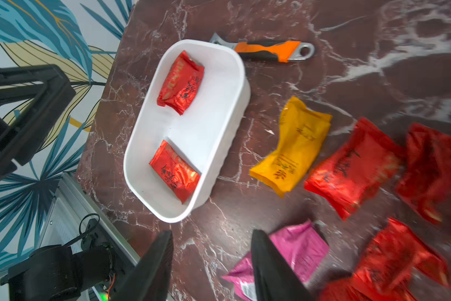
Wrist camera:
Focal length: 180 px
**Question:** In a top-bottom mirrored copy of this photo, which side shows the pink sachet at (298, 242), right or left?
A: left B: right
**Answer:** B

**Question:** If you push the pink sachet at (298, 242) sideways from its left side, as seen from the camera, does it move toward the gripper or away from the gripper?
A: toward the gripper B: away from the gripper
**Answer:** B

